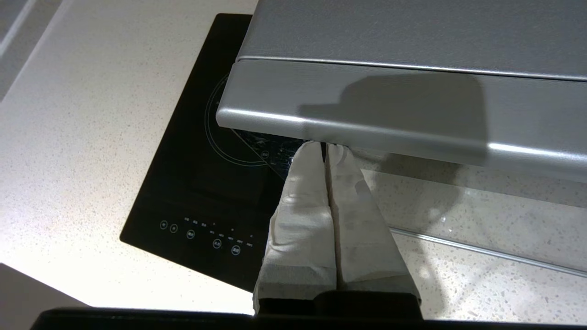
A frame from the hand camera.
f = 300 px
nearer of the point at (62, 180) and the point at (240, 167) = point at (240, 167)
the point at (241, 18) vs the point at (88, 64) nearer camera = point at (241, 18)
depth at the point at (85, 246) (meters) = 0.469
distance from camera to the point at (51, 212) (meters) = 0.515
